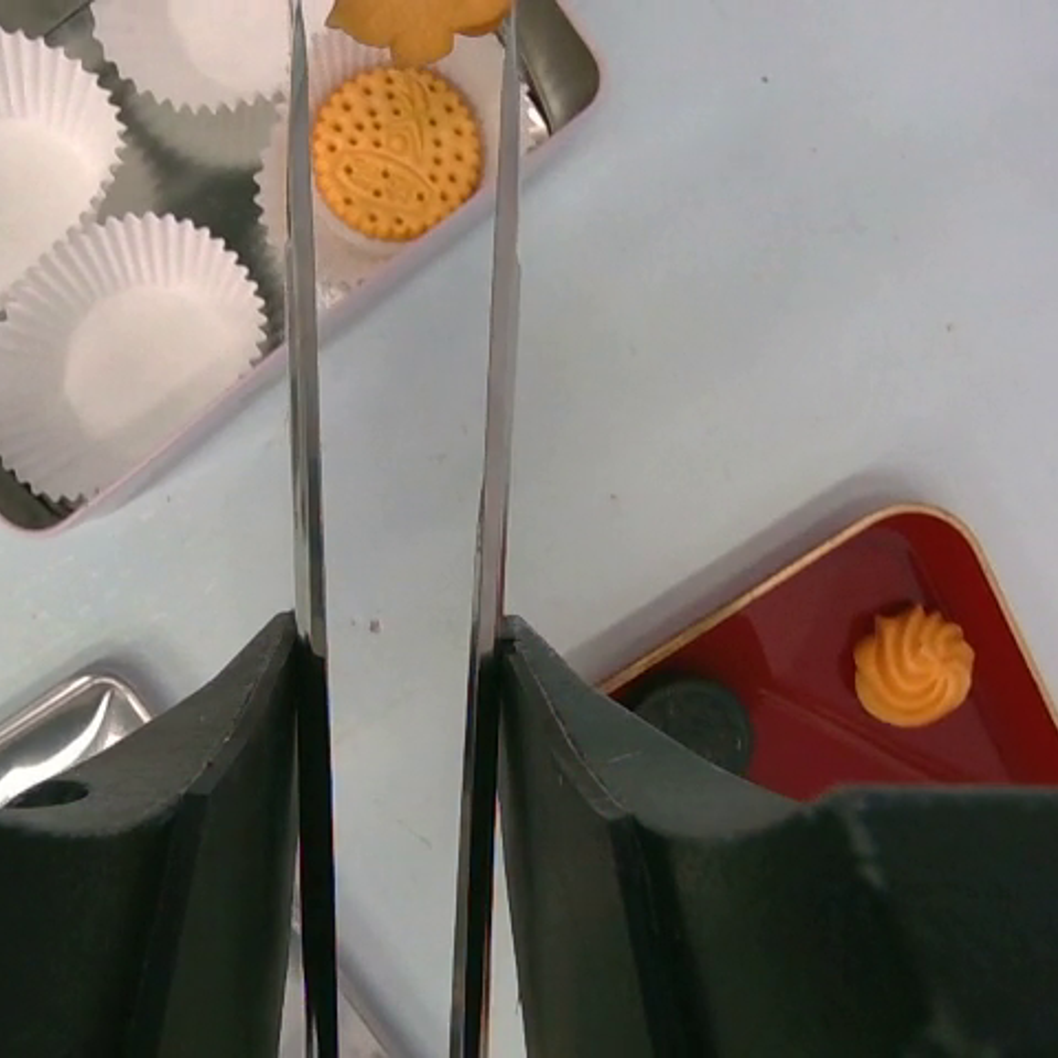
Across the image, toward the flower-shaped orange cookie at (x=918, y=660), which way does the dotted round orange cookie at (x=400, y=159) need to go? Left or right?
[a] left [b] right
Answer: b
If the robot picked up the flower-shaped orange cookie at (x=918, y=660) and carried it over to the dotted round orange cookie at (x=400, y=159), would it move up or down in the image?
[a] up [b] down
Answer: a
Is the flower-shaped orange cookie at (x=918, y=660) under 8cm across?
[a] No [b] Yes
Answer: b
